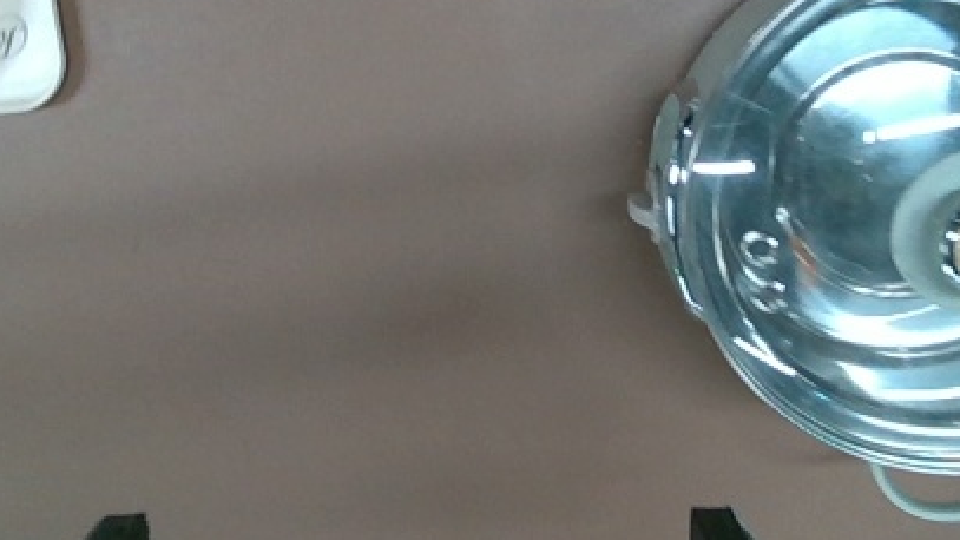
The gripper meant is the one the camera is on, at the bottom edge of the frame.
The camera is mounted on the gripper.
**Question:** Measure the gap from the fingertips to the pot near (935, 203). Answer in centimetres. Return JSON.
**Answer:** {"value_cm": 28.2}

